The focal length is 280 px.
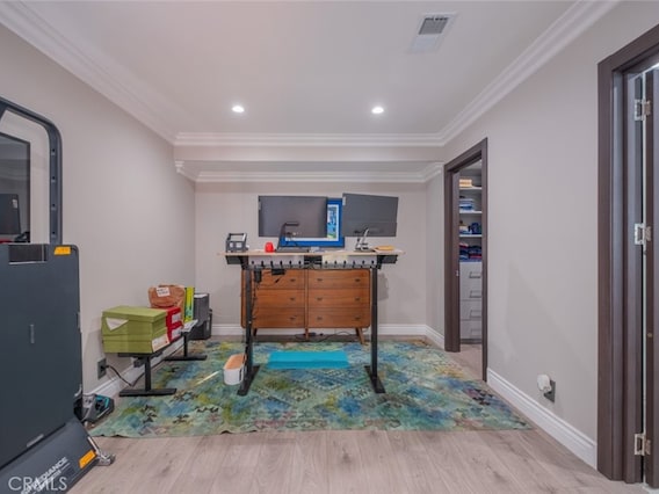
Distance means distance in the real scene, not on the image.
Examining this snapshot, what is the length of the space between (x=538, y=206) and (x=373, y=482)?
2073mm

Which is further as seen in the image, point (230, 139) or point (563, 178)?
point (230, 139)

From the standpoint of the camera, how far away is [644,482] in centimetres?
150

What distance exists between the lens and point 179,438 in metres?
1.93

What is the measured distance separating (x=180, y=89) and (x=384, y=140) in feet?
7.19

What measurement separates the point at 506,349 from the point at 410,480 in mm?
1375

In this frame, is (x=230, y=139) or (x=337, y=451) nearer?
(x=337, y=451)

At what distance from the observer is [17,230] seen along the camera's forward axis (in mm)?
1693

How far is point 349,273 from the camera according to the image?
3.79 metres

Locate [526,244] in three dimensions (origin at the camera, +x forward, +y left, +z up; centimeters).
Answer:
(213, -150, 2)

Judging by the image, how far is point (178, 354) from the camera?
134 inches

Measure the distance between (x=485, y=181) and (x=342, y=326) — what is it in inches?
93.9

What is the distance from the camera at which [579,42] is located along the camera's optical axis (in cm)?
169

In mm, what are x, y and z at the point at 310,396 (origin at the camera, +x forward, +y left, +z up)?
(2457, 163, -1293)

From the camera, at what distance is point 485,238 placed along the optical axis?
2.64 meters

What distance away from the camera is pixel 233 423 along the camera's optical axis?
81.8 inches

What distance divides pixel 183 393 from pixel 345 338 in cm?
212

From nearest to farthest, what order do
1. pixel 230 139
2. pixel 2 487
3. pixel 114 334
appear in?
pixel 2 487 < pixel 114 334 < pixel 230 139

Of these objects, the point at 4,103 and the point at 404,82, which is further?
the point at 404,82

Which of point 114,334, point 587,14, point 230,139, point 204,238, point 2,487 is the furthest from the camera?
point 204,238

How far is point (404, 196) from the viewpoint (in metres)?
4.20

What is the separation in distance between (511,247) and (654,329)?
969mm

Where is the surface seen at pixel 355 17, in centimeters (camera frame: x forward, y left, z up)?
(168, -16, 136)
